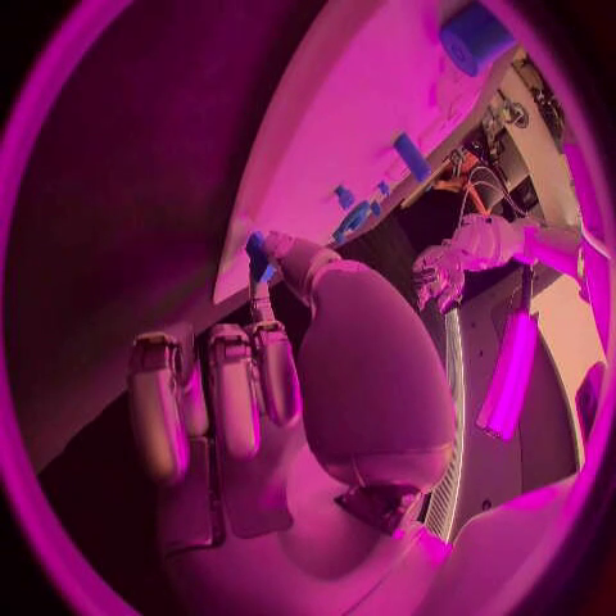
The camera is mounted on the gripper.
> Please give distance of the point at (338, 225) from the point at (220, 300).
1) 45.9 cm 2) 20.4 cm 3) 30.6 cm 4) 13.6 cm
2) 20.4 cm
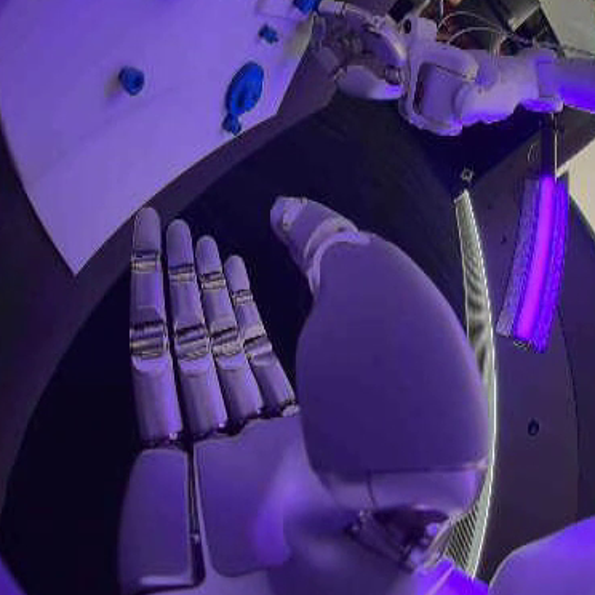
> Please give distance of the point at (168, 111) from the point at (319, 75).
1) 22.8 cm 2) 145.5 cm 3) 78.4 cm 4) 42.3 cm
4) 42.3 cm
